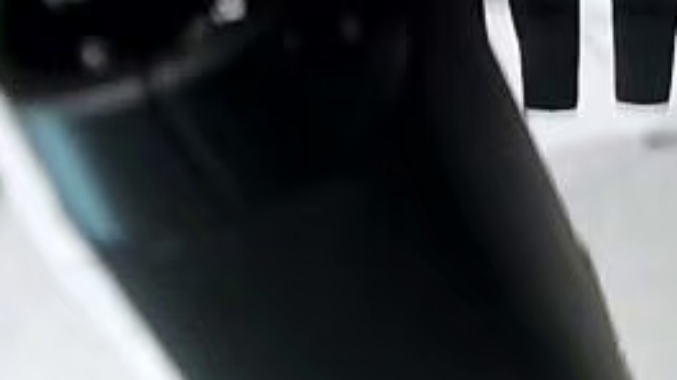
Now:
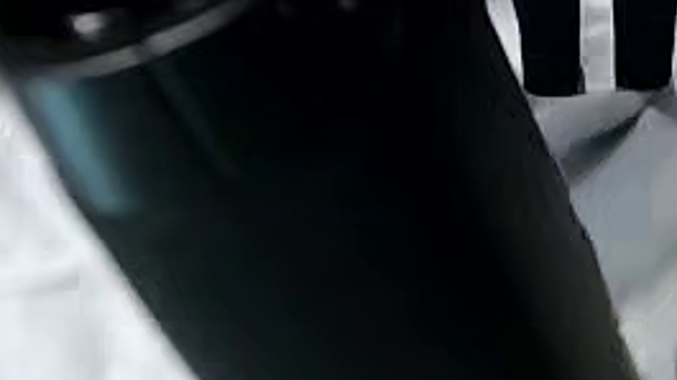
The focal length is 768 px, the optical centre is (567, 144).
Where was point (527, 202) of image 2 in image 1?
on the gripper
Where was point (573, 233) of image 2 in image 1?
on the gripper
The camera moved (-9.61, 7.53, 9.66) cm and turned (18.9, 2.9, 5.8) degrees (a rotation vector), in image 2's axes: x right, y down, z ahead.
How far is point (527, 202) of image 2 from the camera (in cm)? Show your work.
Same point in image 1: it moves with the camera, so can't triangulate
Estimated depth ~ 6.0 cm
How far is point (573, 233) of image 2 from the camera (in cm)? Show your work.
Same point in image 1: it moves with the camera, so can't triangulate
Estimated depth ~ 6.7 cm
